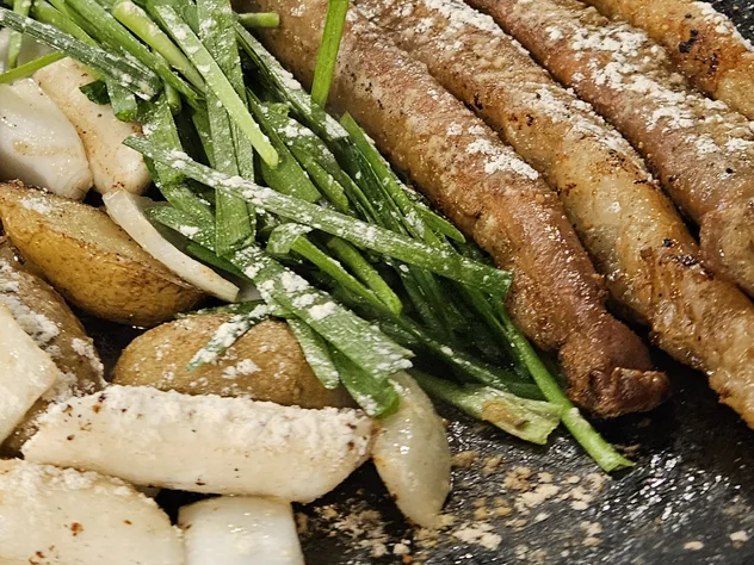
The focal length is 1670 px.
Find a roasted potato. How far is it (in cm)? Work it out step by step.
Pixel: (227, 373)
Edge pixels: (124, 349), (345, 392)
Apparent size = √((345 - 124)² + (392 - 349)²) = 225 px
True size ≈ 4.6 cm
Distance = focal length × true size / apparent size = 1670 × 4.6 / 225 = 34.1 cm
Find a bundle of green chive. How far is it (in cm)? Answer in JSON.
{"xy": [263, 168], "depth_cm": 37.8}
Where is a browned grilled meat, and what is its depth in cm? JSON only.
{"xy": [539, 135], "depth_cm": 36.0}
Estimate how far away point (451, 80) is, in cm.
38.0
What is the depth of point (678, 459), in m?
0.32
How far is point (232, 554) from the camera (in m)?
0.31
